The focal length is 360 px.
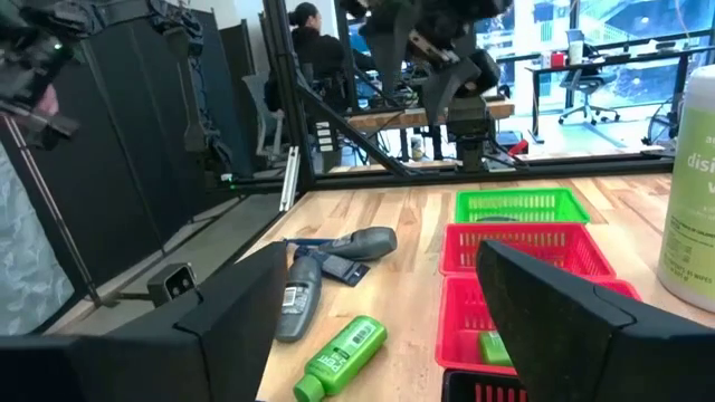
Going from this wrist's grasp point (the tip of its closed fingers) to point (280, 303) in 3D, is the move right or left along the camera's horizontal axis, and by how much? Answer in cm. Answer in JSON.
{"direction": "left", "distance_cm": 3.1}

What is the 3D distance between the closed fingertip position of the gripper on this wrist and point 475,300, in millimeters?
270

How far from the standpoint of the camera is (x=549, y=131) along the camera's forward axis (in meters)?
4.227

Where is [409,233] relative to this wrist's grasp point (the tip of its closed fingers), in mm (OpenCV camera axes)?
(73, 34, 459)

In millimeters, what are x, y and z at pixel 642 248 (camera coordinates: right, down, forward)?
(354, 60, 443)

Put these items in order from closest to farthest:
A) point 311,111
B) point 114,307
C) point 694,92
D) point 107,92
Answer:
point 694,92
point 311,111
point 114,307
point 107,92

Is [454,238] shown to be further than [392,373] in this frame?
Yes

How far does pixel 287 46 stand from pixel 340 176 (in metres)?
0.302

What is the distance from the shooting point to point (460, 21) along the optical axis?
35.6 cm

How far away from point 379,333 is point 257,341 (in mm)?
277

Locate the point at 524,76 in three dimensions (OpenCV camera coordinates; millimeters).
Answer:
(1998, -1460, 4281)

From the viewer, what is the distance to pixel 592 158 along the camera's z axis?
0.732 metres

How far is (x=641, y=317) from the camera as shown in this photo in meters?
0.064

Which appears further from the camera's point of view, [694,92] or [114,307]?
[114,307]

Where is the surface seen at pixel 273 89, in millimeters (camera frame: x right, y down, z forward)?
(-186, -249, 824)

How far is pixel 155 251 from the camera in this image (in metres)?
2.723

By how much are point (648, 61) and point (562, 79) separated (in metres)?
0.775

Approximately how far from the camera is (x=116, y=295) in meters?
2.249

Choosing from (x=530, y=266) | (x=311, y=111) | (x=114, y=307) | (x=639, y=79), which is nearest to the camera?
(x=530, y=266)

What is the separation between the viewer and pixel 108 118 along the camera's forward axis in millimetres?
2393

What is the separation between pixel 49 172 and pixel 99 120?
0.484 m

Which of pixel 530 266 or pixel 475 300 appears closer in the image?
pixel 530 266

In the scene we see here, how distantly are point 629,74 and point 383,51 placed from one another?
466.2 centimetres

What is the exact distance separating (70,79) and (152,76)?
27.46 inches

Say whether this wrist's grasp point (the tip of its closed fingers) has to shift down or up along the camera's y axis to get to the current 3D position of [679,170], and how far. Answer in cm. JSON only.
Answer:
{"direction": "up", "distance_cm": 4.6}

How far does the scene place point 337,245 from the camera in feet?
1.685

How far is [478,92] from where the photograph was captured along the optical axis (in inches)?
16.30
